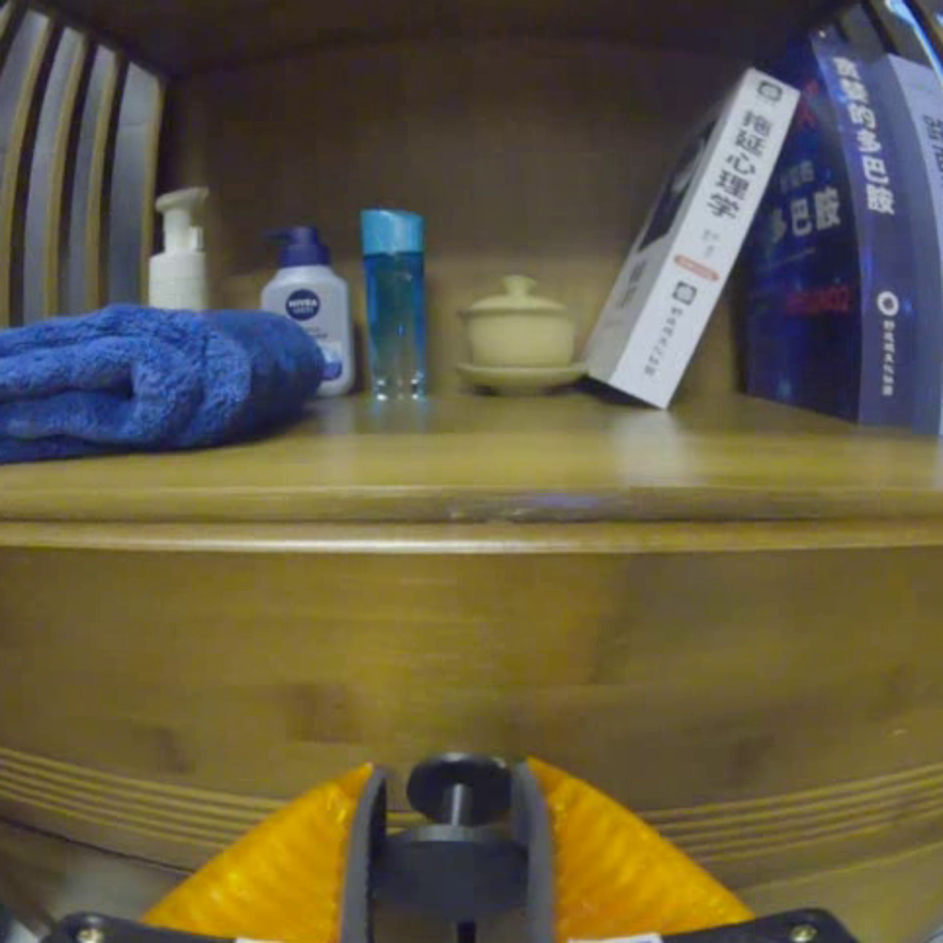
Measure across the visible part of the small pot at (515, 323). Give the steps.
True span ≈ 6.5 cm
Edge pixels: (464, 320), (574, 320)
Span in pixels = 574 − 464 = 110 px
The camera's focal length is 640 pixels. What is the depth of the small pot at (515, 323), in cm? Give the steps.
Distance from the camera = focal length × true span / span in pixels = 640 × 6.5 / 110 = 37.8 cm
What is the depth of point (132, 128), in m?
0.365
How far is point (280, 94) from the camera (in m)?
0.392
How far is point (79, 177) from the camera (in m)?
0.305
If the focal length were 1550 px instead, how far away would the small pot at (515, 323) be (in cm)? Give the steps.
Distance from the camera = focal length × true span / span in pixels = 1550 × 6.5 / 110 = 91.6 cm
